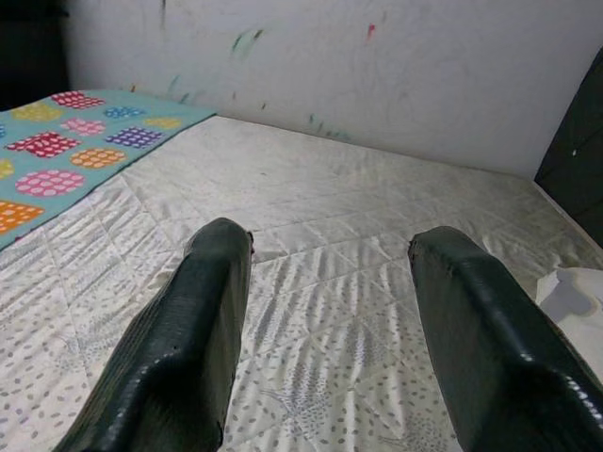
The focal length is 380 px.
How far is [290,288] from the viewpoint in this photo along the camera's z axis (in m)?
0.664

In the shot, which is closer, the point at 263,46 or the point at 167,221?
the point at 167,221

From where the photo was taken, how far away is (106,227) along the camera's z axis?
2.389 ft

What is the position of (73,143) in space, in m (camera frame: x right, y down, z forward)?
(-0.601, -0.213, 1.010)

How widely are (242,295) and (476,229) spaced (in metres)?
1.003

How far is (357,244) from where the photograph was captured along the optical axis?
0.824 metres

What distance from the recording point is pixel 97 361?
1.586ft

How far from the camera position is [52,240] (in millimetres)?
670

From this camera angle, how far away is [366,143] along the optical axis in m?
1.416

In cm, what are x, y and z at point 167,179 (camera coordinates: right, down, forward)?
(-32.8, -10.9, 93.6)

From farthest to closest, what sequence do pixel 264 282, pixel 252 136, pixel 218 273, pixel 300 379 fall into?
pixel 252 136 → pixel 264 282 → pixel 300 379 → pixel 218 273

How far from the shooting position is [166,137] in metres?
1.146

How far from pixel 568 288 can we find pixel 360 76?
95.3 centimetres

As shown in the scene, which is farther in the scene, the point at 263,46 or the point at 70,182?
the point at 263,46

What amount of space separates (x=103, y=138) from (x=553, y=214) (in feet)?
4.308

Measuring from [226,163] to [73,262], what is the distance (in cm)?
52.1

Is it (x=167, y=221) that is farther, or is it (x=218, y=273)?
(x=167, y=221)

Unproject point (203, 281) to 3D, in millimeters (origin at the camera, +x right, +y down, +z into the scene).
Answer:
(-17, 10, 68)

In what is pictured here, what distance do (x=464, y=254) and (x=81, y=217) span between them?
80.6 cm

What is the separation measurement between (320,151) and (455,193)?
443 mm

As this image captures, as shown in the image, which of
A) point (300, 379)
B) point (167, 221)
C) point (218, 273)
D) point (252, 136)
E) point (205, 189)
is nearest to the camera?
point (218, 273)

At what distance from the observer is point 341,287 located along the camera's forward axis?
69.0cm

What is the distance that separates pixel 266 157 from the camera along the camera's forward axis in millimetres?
1149
